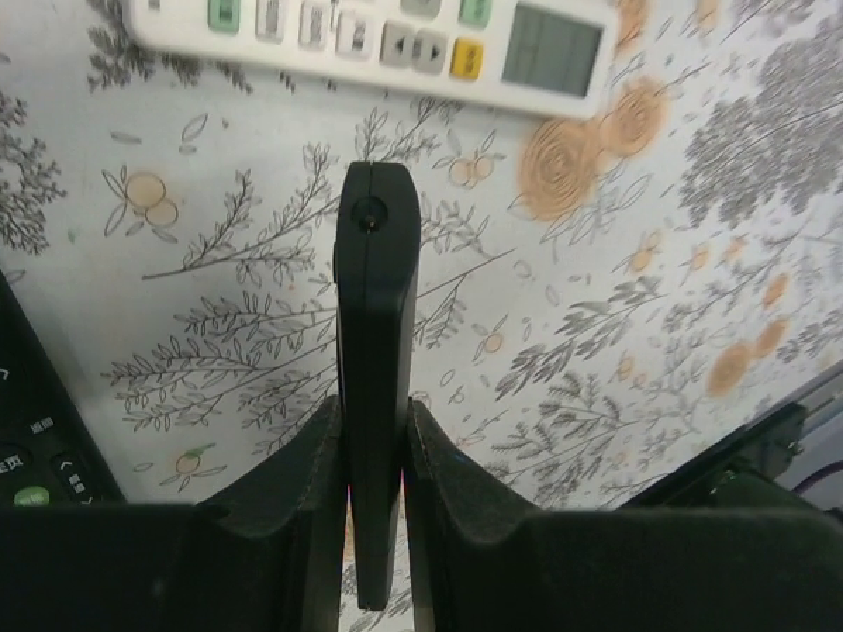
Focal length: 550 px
To center on the black remote control, the arm must translate left.
